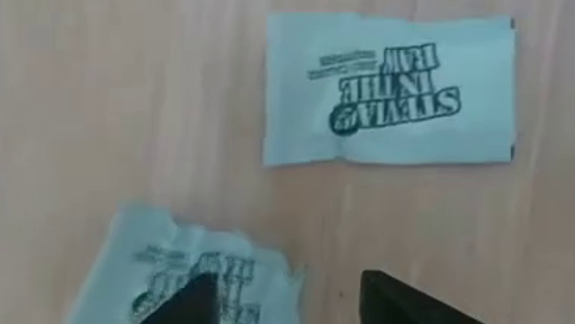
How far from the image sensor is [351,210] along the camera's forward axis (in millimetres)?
128

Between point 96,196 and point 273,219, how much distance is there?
0.04m

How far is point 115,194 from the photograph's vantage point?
0.12 metres

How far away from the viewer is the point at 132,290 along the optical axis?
0.12 metres

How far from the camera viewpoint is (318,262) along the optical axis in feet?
0.42

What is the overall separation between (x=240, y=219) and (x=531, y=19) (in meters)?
0.09

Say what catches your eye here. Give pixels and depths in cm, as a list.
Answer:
- flat packet [389, 90]: 12.7 cm
- crumpled packet [137, 268]: 12.3 cm

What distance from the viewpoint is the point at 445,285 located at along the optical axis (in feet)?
0.42

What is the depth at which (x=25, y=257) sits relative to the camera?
12.3 cm

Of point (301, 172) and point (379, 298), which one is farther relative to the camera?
point (301, 172)

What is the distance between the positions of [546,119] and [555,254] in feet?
0.11

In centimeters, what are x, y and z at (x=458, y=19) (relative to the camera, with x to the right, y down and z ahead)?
(4.1, -3.4, 13.0)

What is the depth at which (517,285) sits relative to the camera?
0.427 ft

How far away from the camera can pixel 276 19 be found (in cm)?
12.8

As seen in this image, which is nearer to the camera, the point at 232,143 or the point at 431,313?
the point at 431,313

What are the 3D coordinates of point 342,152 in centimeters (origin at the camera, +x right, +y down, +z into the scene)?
(1.3, -0.2, 12.7)

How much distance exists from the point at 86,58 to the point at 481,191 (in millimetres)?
104
